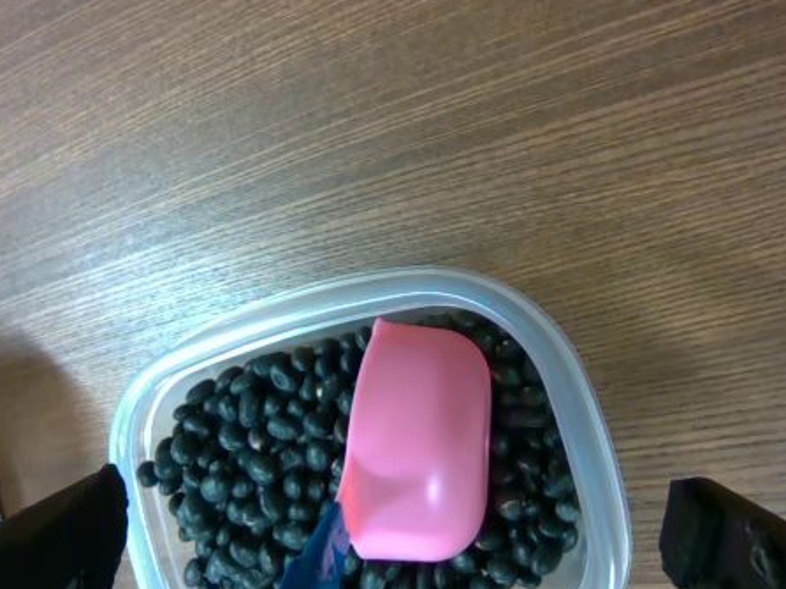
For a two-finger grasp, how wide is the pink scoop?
4.1cm
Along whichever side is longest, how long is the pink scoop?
6.6cm
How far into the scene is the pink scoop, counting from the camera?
15.6cm
